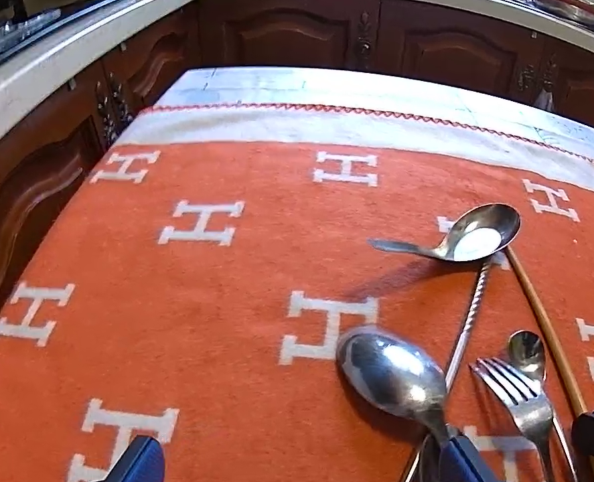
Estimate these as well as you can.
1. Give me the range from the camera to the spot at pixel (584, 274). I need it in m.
0.239 m
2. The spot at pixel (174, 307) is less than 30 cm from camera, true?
yes
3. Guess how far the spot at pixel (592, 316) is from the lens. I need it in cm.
21.1 cm
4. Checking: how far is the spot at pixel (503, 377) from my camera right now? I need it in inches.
6.6 in
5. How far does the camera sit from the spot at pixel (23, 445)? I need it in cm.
14.6 cm
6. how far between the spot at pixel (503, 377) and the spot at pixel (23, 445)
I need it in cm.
23.3 cm
